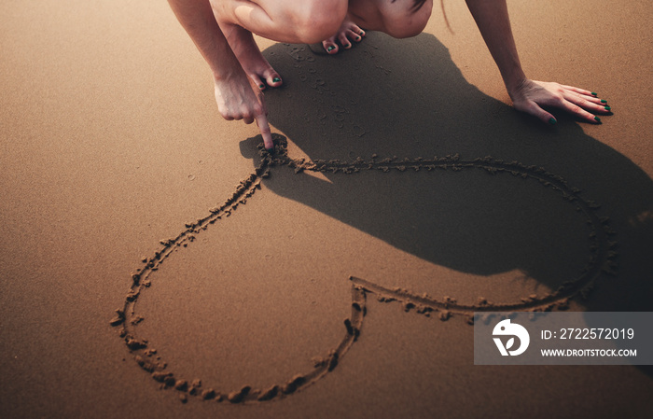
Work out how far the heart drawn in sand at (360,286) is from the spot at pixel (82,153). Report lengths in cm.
approx. 56.9 cm
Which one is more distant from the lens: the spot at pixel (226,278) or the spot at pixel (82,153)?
the spot at pixel (82,153)
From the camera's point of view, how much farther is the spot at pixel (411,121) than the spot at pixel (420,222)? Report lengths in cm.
approx. 11.4 cm
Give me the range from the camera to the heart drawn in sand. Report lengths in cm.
approx. 67.7 cm
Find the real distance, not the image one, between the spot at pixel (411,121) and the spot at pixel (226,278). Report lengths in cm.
approx. 42.2 cm
